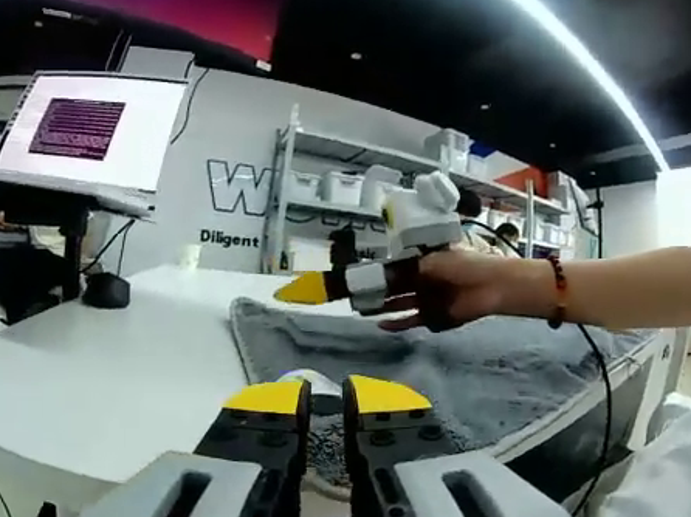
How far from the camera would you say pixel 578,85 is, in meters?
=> Approximately 2.439 meters
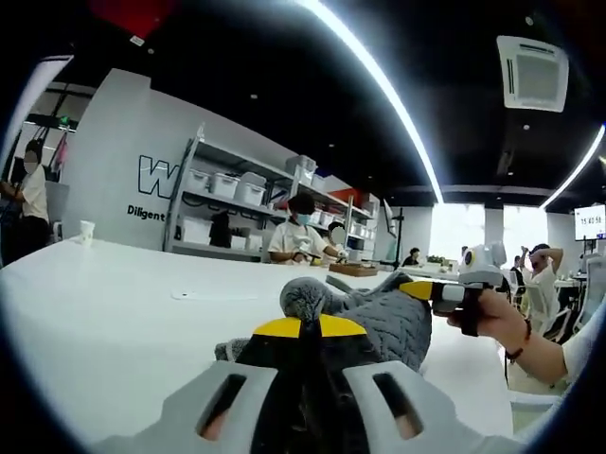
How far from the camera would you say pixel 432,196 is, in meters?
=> Approximately 4.760 meters
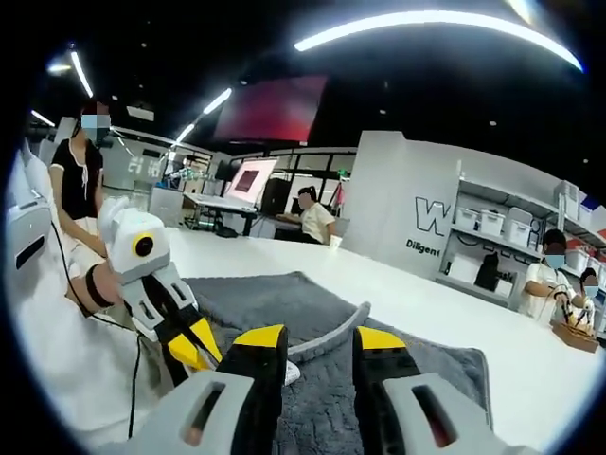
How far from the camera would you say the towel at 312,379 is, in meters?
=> Approximately 0.174 meters
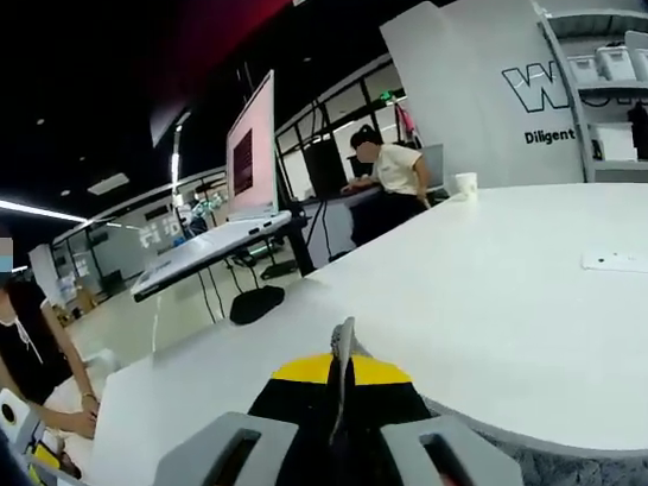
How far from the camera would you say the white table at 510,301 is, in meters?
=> Approximately 0.202 meters
